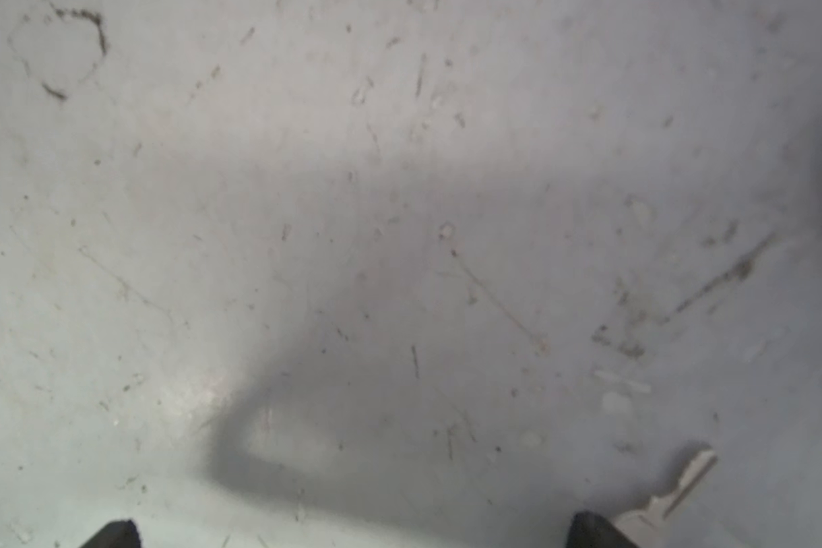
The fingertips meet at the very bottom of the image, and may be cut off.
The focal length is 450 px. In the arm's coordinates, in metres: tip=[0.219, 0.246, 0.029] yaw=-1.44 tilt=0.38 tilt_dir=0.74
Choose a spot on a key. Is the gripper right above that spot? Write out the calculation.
Key: at (670, 502)
Spot straight below the gripper: (357, 499)
Offset right in the image ≈ 0.066 m
Offset up in the image ≈ 0.008 m
Image right, in the arm's axes = (cos(yaw), sin(yaw)) = (cos(-1.44), sin(-1.44)) = (0.130, -0.991)
Image up, in the arm's axes = (-sin(yaw), cos(yaw)) = (0.991, 0.130)
Move = offset right × image right + offset up × image up = 0.066 × (0.130, -0.991) + 0.008 × (0.991, 0.130) = (0.017, -0.064) m
Goal = tip + move = (0.219, 0.246) + (0.017, -0.064) = (0.236, 0.182) m
Length of the move = √(0.017² + (-0.064)²) = 0.066 m
Lined up (within 0.02 m)? 0.066 ≥ 0.02, so no
